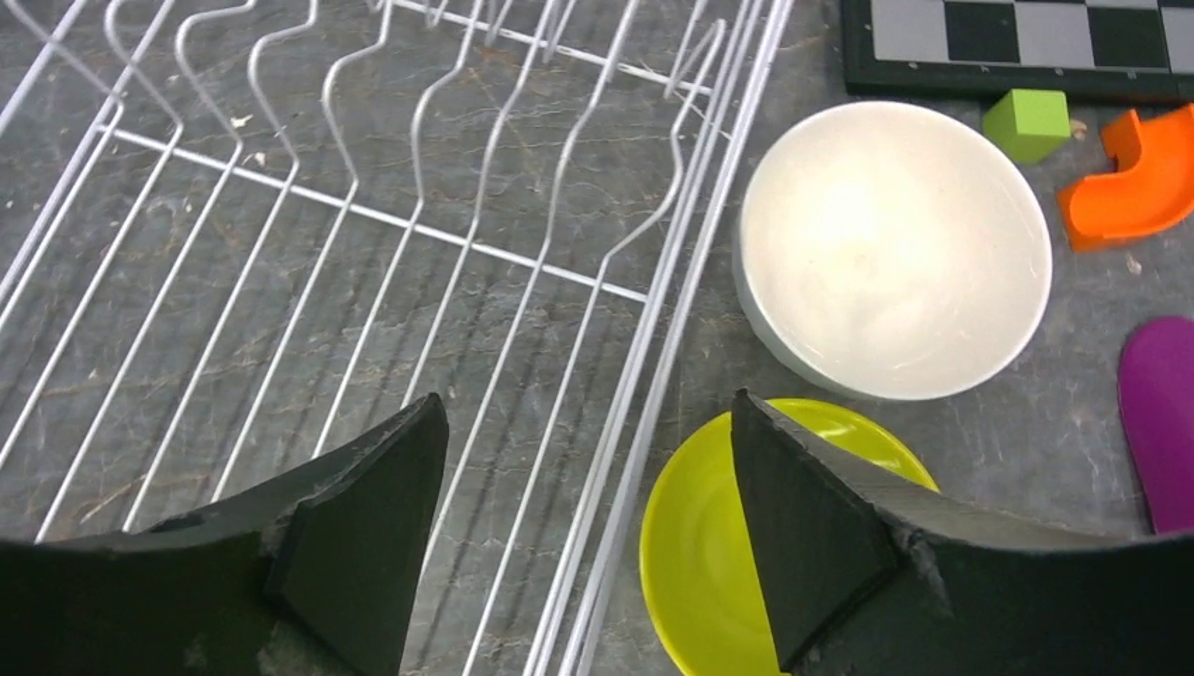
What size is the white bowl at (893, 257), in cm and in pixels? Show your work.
True span ≈ 11.5 cm
Opposite edges: (743, 211), (1047, 295)
Span in the image = √((1047 − 743)² + (295 − 211)²) = 315 px
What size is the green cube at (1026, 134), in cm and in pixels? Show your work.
True span ≈ 3.5 cm
Opposite edges: (1026, 89), (1026, 162)
Span in the image = 162 − 89 = 73 px
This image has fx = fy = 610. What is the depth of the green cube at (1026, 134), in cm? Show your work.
Depth = focal length × true span ÷ span in the image = 610 × 3.5 ÷ 73 = 29.2 cm
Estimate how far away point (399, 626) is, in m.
0.12
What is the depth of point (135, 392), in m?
0.28
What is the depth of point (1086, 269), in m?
0.29
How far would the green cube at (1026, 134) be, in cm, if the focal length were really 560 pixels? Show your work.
Depth = focal length × true span ÷ span in the image = 560 × 3.5 ÷ 73 = 26.8 cm
